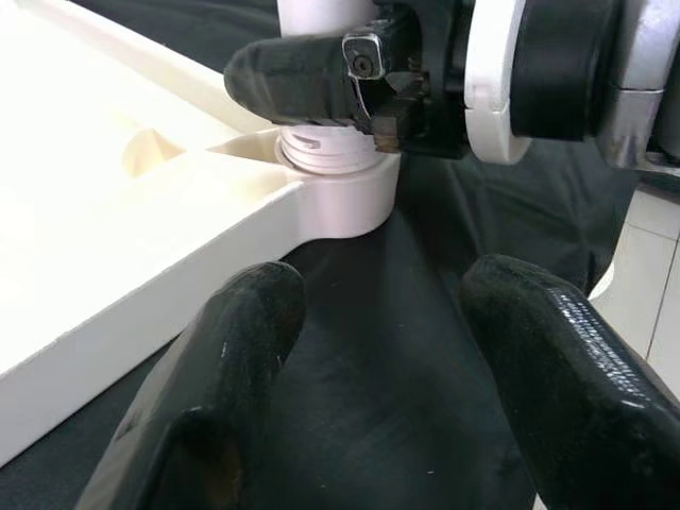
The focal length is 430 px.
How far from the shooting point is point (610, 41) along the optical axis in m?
0.095

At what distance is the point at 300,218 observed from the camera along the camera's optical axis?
0.545ft

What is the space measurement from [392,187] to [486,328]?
101 millimetres

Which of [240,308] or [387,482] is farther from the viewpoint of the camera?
[387,482]

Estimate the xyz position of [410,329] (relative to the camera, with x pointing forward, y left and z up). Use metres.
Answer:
(0.156, -0.024, -0.027)

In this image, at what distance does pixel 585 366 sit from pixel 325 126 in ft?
0.343

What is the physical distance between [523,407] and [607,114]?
7.2 cm

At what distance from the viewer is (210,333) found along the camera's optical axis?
2.65 inches

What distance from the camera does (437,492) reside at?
119mm

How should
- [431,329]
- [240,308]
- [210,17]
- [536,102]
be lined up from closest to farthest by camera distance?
[240,308], [536,102], [431,329], [210,17]

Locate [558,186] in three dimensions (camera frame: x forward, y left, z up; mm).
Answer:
(211, -105, 33)

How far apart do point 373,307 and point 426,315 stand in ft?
0.065

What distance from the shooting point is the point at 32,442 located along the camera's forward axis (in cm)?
12.3

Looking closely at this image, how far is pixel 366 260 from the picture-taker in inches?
7.15

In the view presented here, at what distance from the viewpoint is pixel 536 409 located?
68 mm

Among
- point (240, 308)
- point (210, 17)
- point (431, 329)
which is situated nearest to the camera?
point (240, 308)

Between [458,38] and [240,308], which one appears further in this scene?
[458,38]

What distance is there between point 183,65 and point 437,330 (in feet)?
0.552

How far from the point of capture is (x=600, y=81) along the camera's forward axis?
0.097 meters

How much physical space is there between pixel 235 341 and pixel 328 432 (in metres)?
0.079

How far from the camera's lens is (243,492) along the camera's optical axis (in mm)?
62

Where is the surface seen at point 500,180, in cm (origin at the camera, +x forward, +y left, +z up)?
(21.4, -7.8, 3.7)

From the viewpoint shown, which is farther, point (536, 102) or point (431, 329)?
point (431, 329)
